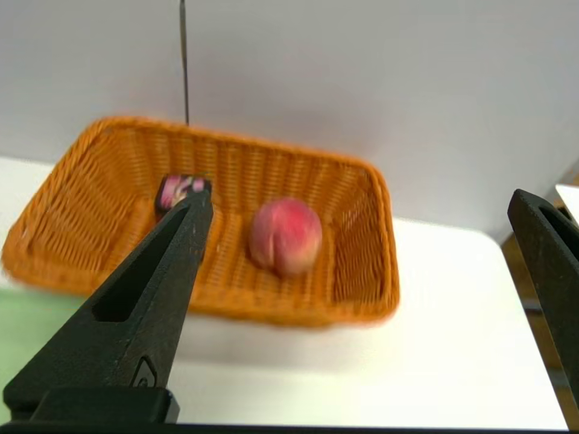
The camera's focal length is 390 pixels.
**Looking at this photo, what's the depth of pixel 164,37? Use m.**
That's 0.346 m.

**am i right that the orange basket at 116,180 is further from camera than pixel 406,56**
Yes

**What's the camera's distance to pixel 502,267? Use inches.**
The camera is 18.6 in from pixel 502,267.

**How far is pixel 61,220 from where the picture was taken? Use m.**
0.335 m, roughly.

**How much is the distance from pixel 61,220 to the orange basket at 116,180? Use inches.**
Straight line: 3.3 in.

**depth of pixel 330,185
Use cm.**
The camera is 42.5 cm from pixel 330,185.

